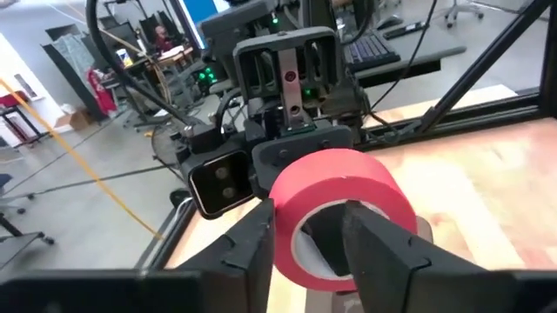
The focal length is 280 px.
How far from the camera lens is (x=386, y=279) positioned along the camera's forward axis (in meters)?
0.070

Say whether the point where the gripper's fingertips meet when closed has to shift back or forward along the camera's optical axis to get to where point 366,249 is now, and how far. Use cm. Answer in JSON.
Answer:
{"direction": "back", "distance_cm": 2.8}

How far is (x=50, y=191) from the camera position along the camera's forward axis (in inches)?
149.43

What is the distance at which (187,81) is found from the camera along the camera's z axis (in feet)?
17.353

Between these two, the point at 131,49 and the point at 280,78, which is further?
the point at 131,49

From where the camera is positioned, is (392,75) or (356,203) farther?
(392,75)

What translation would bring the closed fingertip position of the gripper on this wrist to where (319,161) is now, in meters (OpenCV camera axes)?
(0.005, -0.018, 0.001)

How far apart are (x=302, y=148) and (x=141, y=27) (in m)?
5.764

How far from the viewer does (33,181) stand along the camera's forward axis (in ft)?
14.478

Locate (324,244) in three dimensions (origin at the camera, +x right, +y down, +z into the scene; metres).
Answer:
(0.020, 0.038, 0.127)

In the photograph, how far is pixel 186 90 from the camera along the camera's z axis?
16.863 feet

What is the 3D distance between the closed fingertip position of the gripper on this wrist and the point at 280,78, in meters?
0.082

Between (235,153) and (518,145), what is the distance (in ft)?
1.712

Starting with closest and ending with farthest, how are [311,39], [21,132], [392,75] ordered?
[311,39]
[392,75]
[21,132]

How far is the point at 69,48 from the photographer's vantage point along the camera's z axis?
192.95 inches

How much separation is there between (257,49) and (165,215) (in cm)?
250.1

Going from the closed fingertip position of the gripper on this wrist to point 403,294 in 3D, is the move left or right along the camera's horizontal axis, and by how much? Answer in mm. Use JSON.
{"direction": "right", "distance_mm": 17}

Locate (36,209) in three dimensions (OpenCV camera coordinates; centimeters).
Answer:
(-300.4, 61.0, 343.4)

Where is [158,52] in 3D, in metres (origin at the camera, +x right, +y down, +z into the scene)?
(-2.165, -1.900, 4.969)

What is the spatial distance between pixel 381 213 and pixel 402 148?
51.9 centimetres

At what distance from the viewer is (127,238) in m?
2.290

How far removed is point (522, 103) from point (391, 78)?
343 mm

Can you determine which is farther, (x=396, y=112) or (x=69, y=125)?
(x=69, y=125)

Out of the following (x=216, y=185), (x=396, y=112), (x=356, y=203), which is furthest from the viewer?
(x=396, y=112)

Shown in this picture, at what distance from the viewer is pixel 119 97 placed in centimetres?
538.4

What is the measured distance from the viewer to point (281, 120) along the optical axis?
17.4 cm

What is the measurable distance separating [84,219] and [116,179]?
72.1 cm
